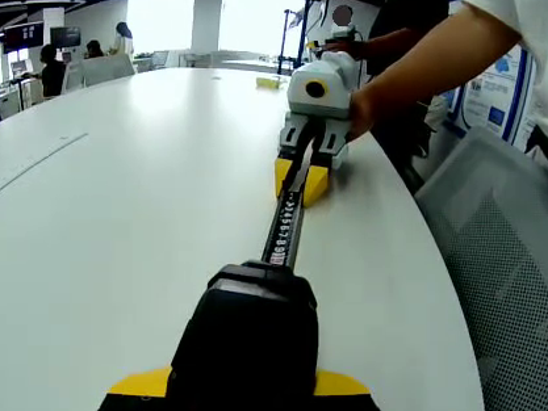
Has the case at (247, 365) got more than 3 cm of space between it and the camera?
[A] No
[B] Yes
B
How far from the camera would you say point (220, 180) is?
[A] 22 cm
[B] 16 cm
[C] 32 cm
C
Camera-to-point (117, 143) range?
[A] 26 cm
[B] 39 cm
B
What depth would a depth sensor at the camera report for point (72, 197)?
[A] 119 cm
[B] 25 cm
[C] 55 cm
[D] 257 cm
B
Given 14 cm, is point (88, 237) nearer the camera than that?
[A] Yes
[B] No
B
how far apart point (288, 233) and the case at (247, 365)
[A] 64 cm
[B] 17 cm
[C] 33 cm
B
